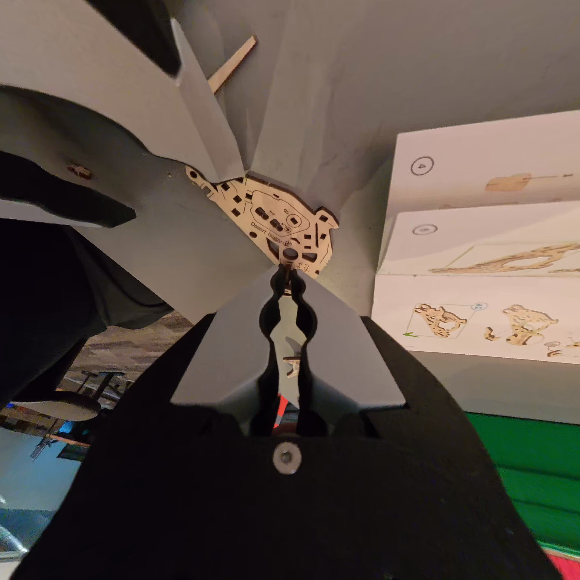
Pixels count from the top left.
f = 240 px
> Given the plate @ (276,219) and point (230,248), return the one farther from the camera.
point (230,248)
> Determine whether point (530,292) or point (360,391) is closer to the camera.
point (360,391)
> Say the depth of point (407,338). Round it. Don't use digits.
nineteen centimetres
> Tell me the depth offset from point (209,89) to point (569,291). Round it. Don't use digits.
six centimetres
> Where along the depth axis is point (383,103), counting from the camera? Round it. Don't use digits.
nine centimetres
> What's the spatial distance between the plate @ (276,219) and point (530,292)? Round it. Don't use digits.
fifteen centimetres
